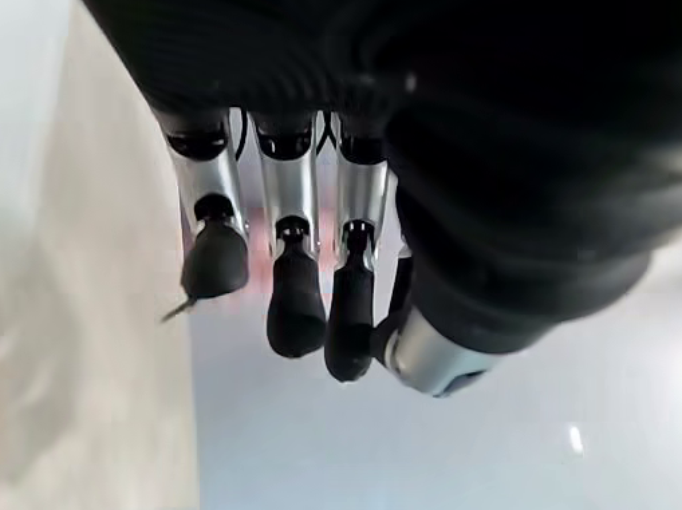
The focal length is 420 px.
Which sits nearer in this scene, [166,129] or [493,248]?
[493,248]

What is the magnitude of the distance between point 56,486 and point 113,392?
0.038m

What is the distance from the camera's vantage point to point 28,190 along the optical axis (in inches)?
5.36

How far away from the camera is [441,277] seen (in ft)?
0.235

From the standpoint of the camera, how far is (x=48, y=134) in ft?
0.487

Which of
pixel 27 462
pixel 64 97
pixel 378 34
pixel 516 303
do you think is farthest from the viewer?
pixel 64 97

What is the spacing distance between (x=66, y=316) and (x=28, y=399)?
3.2cm

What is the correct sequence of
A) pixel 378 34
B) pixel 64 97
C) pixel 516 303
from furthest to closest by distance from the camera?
pixel 64 97 > pixel 516 303 > pixel 378 34

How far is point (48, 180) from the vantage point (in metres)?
0.144

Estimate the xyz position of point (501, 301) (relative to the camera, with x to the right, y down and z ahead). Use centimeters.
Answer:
(2.7, 0.8, 7.0)

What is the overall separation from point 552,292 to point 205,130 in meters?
0.078

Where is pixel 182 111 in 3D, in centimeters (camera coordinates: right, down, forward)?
(-2.7, -2.4, 7.2)

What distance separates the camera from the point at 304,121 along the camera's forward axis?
0.288 ft

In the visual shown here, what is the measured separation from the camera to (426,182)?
2.46 inches

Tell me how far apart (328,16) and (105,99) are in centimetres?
17.4

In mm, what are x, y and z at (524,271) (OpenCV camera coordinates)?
(28, 3, 64)

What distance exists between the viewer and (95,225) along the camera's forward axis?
0.166 meters

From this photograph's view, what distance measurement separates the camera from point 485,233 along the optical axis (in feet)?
0.201

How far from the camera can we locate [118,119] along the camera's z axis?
192 millimetres

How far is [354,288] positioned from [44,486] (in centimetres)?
11.6

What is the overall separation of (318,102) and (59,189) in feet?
0.412

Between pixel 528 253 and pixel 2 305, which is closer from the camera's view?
pixel 528 253
